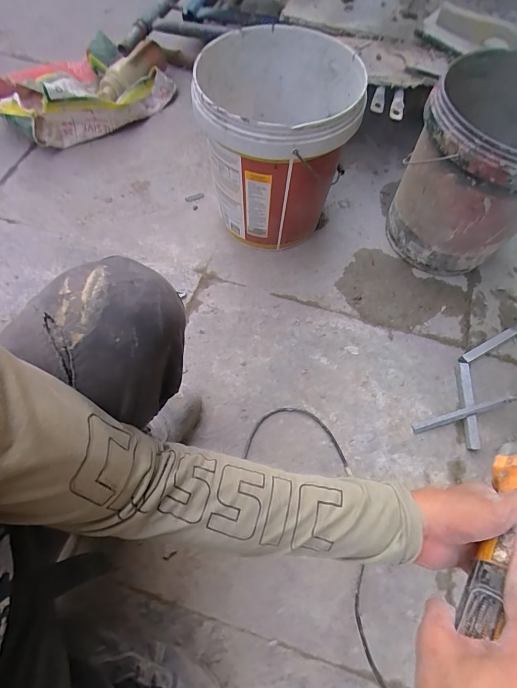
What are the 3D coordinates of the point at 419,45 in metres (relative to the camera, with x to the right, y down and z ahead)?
(0.400, -0.741, 0.871)

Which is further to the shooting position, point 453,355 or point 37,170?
point 37,170

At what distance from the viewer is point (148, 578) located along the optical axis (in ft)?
1.874

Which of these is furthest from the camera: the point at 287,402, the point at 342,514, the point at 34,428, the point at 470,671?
the point at 287,402

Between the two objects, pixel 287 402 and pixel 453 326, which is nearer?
pixel 287 402

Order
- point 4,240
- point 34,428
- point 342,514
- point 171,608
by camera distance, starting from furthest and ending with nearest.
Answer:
point 4,240
point 171,608
point 342,514
point 34,428

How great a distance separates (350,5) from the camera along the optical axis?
0.913 m

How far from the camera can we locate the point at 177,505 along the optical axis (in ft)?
1.017

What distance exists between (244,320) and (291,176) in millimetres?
301

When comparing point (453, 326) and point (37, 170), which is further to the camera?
point (37, 170)

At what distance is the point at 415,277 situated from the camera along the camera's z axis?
84.1 cm

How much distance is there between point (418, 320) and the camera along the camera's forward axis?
2.594 feet

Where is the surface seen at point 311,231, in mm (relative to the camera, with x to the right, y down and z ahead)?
(128, -273, 851)

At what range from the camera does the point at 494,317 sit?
2.622 ft

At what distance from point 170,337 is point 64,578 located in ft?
1.037

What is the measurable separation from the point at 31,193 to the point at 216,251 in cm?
55.0

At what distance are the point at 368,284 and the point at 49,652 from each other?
79.6cm

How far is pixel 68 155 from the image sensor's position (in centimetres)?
100.6

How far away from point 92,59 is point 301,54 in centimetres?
75.9

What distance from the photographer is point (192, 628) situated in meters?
0.546

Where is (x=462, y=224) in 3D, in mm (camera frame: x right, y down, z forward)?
(397, -233, 686)

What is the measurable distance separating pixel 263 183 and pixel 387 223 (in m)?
0.379

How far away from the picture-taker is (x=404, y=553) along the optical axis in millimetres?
315
